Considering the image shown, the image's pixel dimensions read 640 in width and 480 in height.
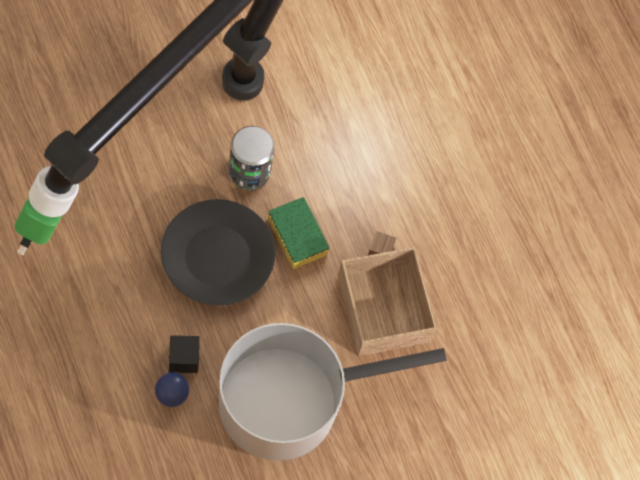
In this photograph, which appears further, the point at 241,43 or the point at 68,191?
the point at 241,43

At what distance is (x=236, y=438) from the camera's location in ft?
9.564

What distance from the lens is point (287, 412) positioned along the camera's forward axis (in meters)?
2.965

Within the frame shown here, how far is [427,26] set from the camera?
10.733ft

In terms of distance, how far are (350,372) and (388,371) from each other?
0.061 metres

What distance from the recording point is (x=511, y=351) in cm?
304.6

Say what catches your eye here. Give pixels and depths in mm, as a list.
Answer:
- cube (381, 243): 3059 mm
- ball (172, 389): 2909 mm

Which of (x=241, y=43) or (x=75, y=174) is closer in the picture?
(x=75, y=174)

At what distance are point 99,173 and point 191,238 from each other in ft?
0.654

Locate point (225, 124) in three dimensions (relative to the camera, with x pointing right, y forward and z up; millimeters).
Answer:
(-166, 3160, 203)

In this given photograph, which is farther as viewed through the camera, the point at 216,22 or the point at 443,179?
the point at 443,179

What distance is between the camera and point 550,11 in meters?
3.307

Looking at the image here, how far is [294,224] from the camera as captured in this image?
3062 millimetres

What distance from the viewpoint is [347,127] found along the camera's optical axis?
3179 mm

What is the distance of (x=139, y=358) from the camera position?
9.784 ft

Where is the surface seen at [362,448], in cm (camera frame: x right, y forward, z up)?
(7.0, 295.8, -34.3)

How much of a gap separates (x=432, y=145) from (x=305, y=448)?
0.616m

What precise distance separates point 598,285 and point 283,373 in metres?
0.572
